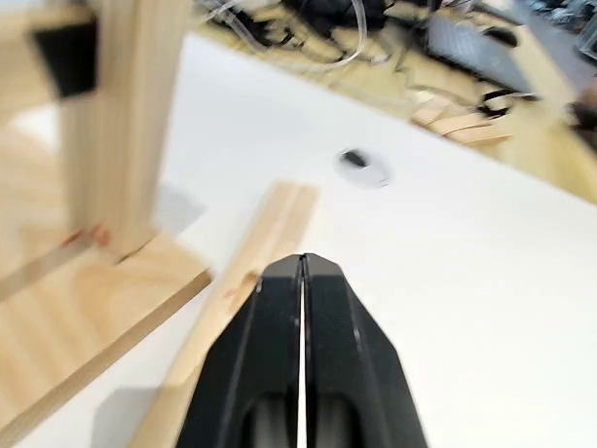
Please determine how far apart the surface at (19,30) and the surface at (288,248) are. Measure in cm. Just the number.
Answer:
14.5
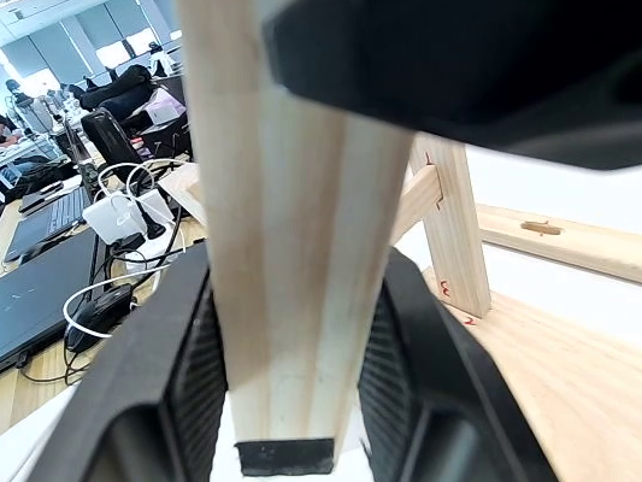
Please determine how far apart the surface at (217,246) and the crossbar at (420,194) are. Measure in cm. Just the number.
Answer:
21.3
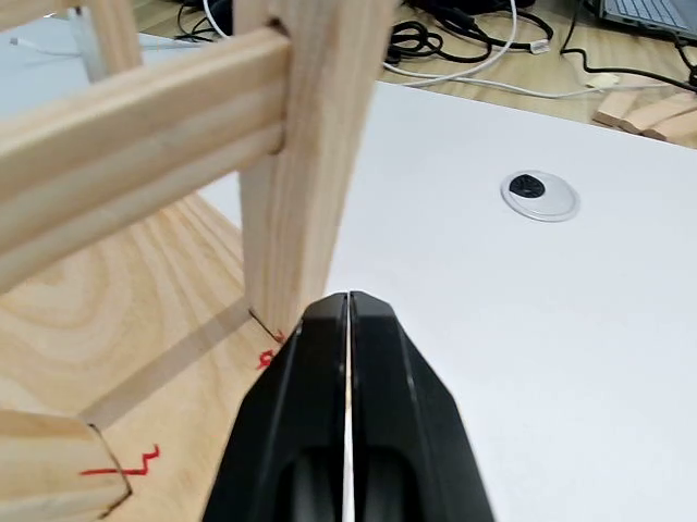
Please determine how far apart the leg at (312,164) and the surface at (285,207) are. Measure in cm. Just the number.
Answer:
2.2
